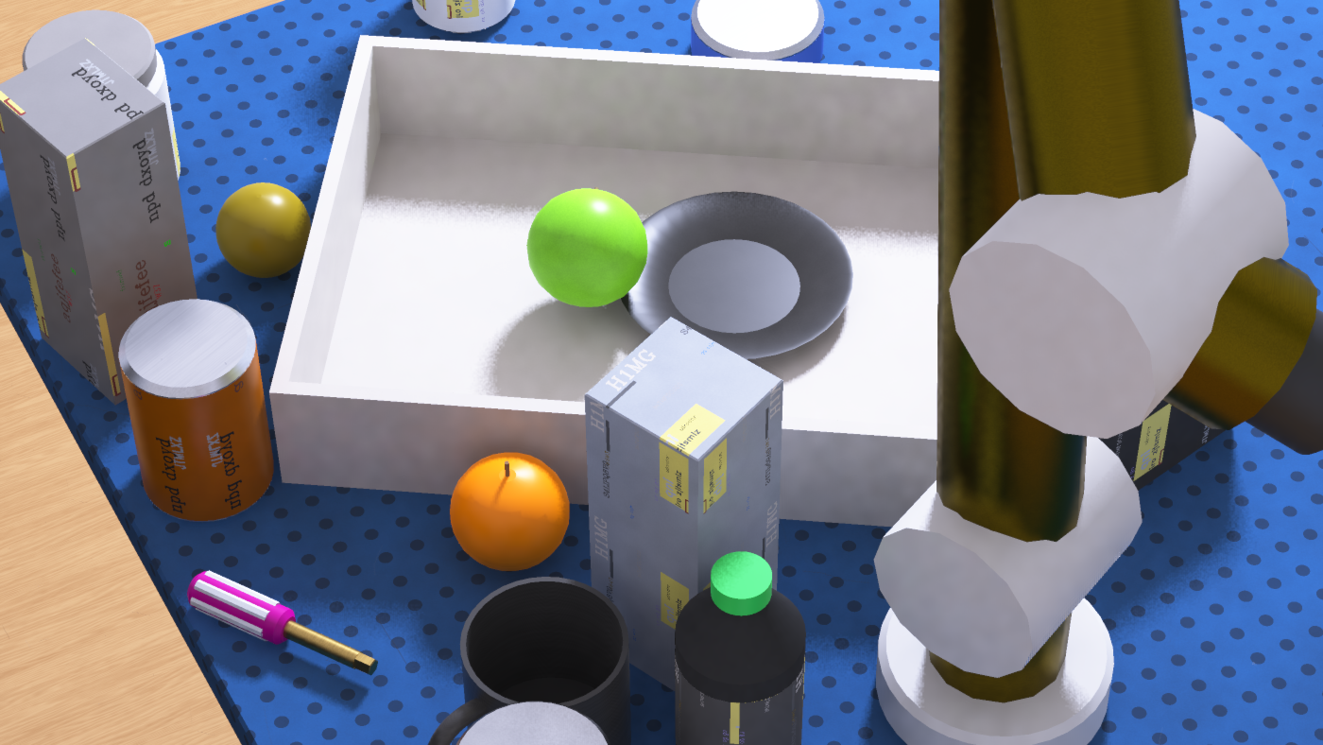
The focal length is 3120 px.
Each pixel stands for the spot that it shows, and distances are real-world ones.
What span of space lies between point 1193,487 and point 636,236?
1.143 ft

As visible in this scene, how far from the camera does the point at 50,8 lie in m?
3.43

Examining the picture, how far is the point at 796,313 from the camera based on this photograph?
6.036ft

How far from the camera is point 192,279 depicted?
179.2cm

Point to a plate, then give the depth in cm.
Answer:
(742, 272), 186.8 cm

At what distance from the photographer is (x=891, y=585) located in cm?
157.0

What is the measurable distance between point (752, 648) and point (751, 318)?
1.154 ft

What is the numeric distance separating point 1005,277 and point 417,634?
0.58 meters

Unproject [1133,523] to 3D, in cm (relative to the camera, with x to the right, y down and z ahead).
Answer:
(23.8, 7.6, 157.4)

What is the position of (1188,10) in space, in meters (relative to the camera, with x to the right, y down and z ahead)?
(0.344, -0.236, 2.040)

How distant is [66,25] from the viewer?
6.150 ft

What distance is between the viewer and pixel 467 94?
1929 millimetres

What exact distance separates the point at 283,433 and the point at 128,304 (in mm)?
121

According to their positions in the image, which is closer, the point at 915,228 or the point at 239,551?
the point at 239,551

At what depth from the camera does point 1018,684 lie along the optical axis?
1604mm

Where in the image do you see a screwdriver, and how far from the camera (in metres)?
(266, 618), 1.673 metres

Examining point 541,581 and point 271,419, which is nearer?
point 541,581

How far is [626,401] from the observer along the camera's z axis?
1539mm
